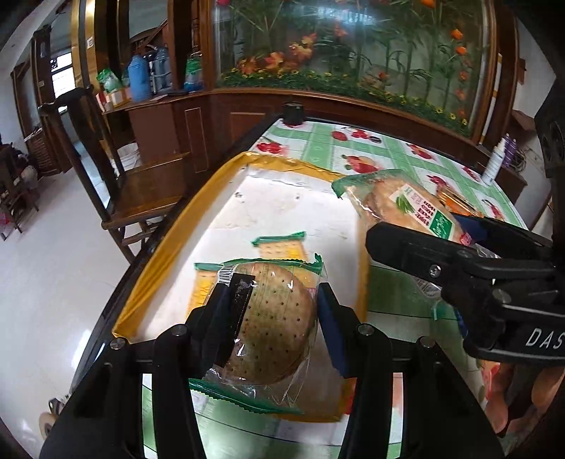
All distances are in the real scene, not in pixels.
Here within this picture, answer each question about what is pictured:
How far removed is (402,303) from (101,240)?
168.9 cm

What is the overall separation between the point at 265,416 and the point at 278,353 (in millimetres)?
87

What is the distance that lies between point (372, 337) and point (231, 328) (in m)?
0.070

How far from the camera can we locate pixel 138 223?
74.8 cm

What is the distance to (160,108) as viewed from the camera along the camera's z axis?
42.29 inches

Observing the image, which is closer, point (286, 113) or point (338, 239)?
point (338, 239)

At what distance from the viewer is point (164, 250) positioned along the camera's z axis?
0.185 m

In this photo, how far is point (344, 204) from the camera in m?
0.299

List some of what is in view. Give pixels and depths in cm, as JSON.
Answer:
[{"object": "round cracker pack", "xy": [272, 318], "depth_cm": 10.8}]

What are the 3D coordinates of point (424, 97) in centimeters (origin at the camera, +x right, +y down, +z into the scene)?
(93.5, -82.0, 89.5)

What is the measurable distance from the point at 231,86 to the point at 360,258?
4.360ft

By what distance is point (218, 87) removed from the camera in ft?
3.700

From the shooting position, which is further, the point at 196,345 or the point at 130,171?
the point at 130,171

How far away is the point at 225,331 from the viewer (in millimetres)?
100

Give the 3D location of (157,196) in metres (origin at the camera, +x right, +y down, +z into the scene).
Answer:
(-0.440, -0.135, 0.752)

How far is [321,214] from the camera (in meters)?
0.283

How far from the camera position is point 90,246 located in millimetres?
1169
